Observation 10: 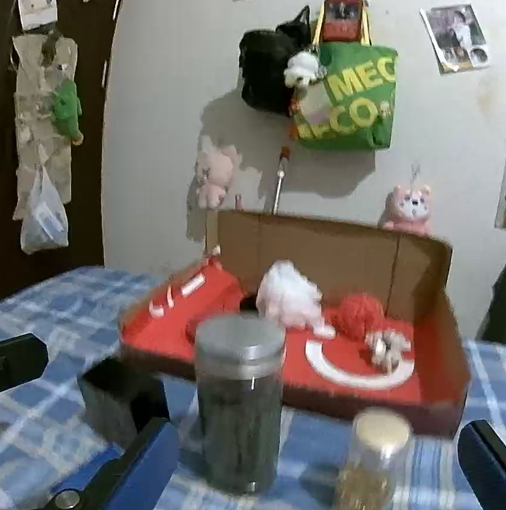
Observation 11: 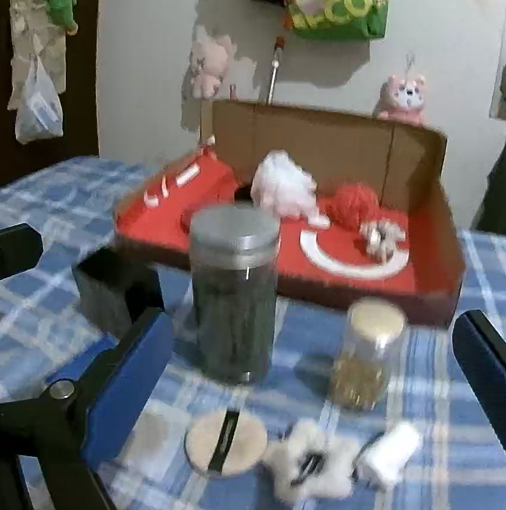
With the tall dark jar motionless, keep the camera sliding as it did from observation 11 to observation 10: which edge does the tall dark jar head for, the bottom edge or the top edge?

The bottom edge.

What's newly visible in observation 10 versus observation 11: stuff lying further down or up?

Up.

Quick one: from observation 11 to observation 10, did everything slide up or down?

Down.

